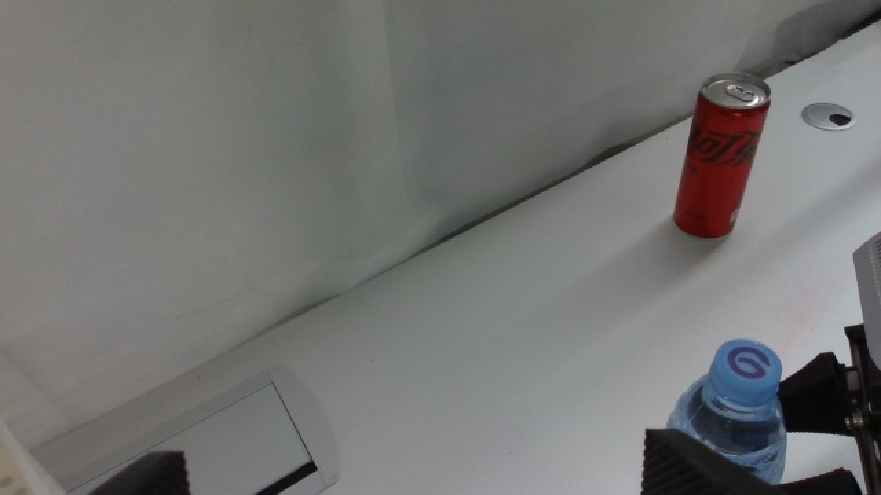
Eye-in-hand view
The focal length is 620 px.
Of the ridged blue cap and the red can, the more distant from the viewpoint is the red can.
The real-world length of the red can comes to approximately 14 cm.
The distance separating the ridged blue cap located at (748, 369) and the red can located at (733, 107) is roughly 25 cm.
